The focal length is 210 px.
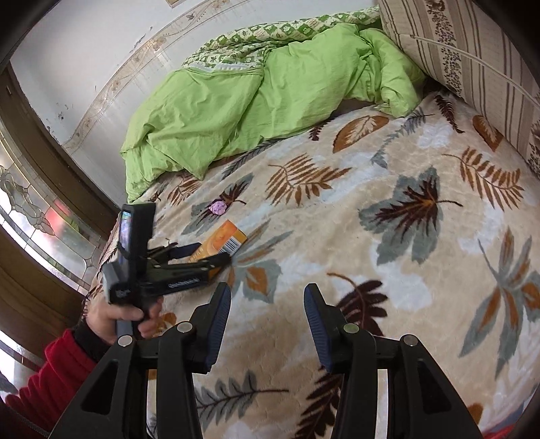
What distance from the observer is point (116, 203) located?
3.354ft

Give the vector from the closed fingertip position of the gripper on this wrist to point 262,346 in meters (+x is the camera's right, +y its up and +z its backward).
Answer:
(-0.005, -0.090, -0.077)

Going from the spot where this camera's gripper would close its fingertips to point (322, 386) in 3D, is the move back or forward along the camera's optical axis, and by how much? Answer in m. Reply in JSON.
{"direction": "forward", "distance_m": 0.021}

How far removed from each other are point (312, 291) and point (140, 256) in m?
0.181

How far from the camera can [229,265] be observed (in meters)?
0.310

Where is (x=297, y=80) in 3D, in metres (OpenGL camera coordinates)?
(0.078, 0.385, -0.416)

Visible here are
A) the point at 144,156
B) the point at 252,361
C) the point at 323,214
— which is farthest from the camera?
the point at 144,156

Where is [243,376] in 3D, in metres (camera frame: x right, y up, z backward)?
(-0.025, -0.158, -0.189)

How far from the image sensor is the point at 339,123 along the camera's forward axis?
0.431 m

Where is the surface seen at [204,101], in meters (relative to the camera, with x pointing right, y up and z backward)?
(-0.168, 0.357, -0.461)

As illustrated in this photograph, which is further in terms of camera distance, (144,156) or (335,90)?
(144,156)

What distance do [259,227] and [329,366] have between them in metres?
0.274

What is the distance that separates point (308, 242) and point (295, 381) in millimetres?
170

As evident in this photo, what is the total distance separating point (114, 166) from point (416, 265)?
1.356 metres

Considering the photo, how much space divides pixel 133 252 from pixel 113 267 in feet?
0.178

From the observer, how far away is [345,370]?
64 millimetres

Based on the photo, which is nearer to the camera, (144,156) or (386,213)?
(386,213)

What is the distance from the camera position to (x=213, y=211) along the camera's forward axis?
403 mm

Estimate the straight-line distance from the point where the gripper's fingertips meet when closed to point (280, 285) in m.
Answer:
0.124

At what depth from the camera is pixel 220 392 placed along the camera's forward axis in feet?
0.604

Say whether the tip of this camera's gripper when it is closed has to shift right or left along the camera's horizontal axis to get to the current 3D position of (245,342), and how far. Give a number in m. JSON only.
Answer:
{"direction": "left", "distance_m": 0.025}

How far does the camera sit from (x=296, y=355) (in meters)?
0.183

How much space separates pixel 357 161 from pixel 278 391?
13.78 inches

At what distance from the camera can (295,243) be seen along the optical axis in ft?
0.913

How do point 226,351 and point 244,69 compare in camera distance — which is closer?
point 226,351

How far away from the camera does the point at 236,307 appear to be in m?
0.257

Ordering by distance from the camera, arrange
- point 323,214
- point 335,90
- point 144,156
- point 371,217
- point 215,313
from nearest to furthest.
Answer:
point 215,313
point 371,217
point 323,214
point 335,90
point 144,156
